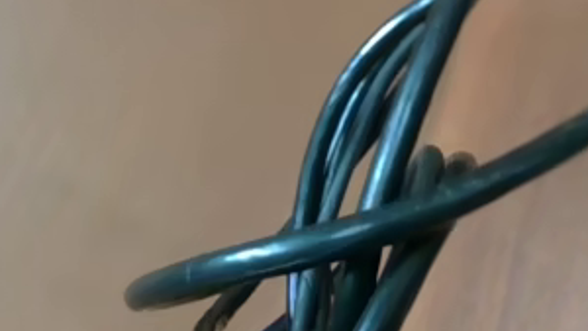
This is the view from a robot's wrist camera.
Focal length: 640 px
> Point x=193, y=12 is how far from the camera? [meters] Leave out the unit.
0.578
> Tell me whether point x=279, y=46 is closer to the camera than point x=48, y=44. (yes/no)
No
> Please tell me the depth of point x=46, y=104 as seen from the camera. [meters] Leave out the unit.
0.510
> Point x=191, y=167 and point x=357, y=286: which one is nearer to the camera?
point x=357, y=286
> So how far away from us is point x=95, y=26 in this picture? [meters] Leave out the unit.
0.532
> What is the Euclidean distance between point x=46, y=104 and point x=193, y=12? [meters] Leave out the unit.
0.151
